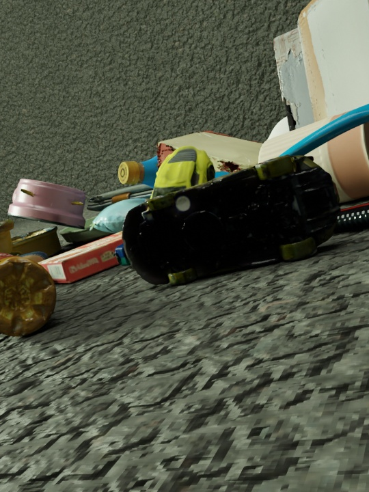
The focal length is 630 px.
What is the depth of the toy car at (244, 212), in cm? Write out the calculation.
Edge pixels: (130, 260), (337, 193)
True size ≈ 15.7 cm
Size in pixels = √((337 - 130)² + (260 - 193)²) = 218 px
Depth = focal length · true size / size in pixels = 630 · 15.7 / 218 = 45.4 cm
